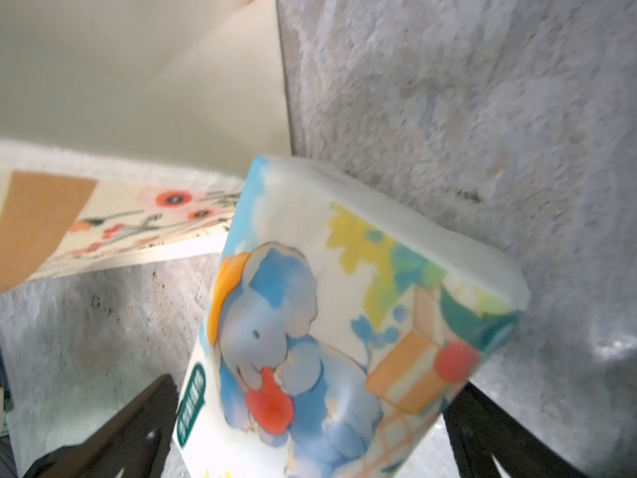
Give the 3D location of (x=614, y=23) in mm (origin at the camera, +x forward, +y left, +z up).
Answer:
(95, -99, 68)

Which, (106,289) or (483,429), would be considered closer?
(483,429)

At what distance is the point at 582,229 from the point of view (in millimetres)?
102

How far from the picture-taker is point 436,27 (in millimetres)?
117

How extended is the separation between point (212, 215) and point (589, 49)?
6.63 inches

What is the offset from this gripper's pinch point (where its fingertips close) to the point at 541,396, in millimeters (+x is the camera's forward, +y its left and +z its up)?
(15, -92, -8)

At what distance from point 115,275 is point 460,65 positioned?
30.2 centimetres

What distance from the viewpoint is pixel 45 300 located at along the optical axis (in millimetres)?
325

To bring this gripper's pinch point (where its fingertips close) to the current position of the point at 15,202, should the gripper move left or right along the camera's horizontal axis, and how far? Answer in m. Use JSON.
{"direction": "left", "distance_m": 0.077}

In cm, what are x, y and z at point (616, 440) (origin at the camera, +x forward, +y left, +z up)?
(10.2, -10.6, -6.7)

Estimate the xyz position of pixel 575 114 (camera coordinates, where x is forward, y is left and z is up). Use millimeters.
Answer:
(101, -92, 42)

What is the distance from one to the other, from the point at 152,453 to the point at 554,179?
16.4cm

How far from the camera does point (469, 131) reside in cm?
11.5

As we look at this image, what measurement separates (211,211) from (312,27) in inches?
4.11

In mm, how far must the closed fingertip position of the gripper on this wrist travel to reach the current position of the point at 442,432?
76

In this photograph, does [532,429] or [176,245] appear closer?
[532,429]

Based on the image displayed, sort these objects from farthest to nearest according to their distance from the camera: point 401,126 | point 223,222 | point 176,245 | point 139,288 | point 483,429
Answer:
point 139,288, point 176,245, point 223,222, point 401,126, point 483,429

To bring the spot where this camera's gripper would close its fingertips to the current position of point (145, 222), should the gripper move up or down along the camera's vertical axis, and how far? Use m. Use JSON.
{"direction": "up", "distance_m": 0.057}

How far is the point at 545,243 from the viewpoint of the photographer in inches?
4.21

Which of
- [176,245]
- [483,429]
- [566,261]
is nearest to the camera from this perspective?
[483,429]

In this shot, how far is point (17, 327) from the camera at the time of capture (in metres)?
0.38

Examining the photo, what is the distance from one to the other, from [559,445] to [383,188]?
4.61 inches

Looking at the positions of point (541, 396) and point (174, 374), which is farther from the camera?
point (174, 374)

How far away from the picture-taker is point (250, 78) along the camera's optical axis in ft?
0.45

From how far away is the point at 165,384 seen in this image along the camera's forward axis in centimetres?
8.8

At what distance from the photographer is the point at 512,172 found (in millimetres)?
110

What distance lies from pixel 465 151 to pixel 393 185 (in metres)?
0.03
